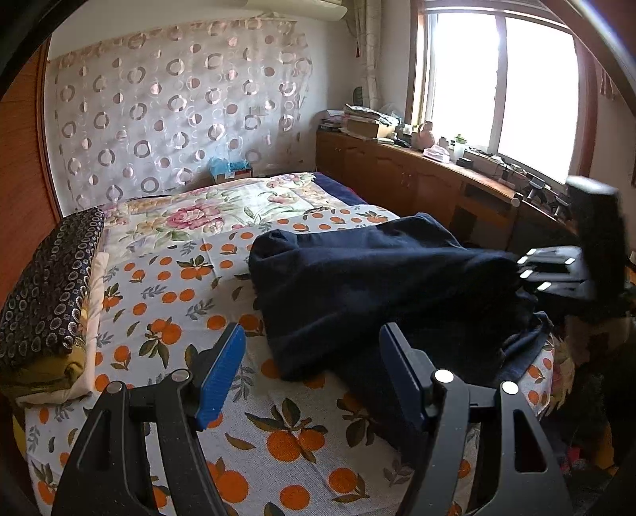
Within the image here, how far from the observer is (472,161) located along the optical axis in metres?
1.233

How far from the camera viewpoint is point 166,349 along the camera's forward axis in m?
0.205

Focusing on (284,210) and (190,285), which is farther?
(284,210)

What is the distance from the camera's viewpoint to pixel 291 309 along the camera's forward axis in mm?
231

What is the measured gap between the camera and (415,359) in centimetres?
8.4

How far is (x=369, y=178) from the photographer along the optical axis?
1665mm

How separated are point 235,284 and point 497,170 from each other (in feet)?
5.227

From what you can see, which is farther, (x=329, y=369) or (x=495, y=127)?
(x=495, y=127)

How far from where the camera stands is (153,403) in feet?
0.201

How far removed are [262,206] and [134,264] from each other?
808 mm

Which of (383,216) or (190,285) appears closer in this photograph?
(190,285)

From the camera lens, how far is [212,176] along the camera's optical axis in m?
1.735

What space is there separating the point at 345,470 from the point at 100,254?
0.410m

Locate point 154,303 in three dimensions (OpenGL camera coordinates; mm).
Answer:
(-190, -40, -251)

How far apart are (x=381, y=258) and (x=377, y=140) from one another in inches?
63.56

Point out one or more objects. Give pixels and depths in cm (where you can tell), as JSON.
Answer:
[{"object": "orange-print bedsheet", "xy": [167, 301], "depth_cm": 25.6}, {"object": "dark dotted cloth", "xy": [47, 293]}, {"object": "floral quilt", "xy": [223, 210], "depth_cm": 102.2}, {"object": "dark navy fleece garment", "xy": [378, 286], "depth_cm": 21.4}, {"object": "wooden cabinet", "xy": [417, 178], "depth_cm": 132.9}]

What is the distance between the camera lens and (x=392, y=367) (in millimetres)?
93

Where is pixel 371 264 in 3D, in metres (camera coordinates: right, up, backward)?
(0.054, 0.005, -0.223)
